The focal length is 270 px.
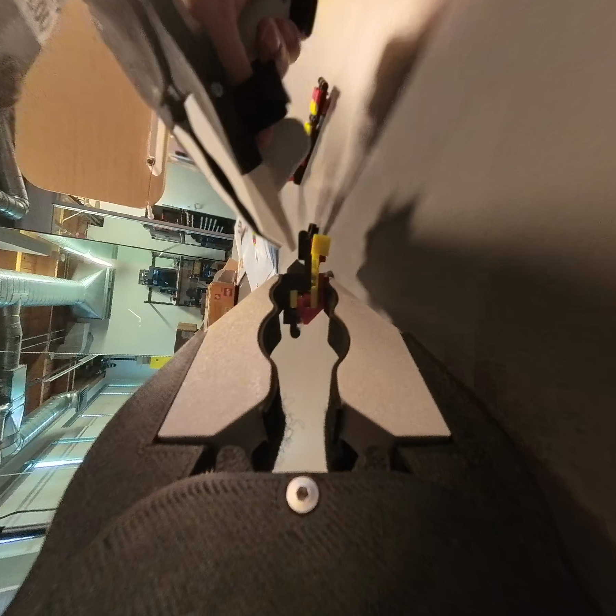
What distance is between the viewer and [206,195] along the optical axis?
14.343ft

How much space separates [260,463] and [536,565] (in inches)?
8.51

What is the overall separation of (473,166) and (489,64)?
0.111 feet

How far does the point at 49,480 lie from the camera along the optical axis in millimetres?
3933

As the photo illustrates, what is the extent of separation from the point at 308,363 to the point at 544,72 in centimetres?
17.5

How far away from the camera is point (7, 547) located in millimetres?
2904

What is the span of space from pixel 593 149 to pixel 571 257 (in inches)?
1.01

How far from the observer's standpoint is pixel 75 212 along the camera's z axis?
4897 mm

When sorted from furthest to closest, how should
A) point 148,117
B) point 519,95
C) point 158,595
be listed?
point 148,117
point 519,95
point 158,595

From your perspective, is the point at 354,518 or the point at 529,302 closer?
the point at 354,518

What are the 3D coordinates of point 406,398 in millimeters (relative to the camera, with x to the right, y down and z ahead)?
(26, 24, 73)

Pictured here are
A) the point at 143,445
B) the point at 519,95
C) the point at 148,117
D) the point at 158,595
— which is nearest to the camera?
the point at 158,595

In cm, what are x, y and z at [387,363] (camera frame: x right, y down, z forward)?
(2.4, 1.7, 8.4)

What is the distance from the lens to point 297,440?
0.203 metres

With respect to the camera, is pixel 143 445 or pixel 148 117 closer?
pixel 143 445

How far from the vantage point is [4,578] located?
2.213 m

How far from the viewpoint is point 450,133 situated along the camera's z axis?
10.5 centimetres

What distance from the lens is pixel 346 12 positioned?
0.207 meters

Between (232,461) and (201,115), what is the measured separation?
15.3 cm

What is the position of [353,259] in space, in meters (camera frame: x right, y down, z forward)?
(0.026, -0.028, 0.158)

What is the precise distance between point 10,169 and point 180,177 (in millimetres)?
1768

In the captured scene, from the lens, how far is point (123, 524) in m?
0.046
